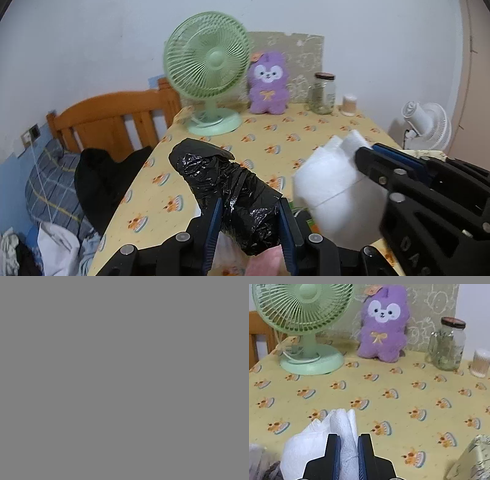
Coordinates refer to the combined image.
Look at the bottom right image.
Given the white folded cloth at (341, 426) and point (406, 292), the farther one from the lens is point (406, 292).
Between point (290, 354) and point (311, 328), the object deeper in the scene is point (290, 354).
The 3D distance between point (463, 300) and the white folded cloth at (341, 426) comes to 642 mm.
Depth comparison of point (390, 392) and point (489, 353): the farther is point (489, 353).
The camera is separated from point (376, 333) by 593 mm.
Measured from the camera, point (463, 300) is 611 mm away.
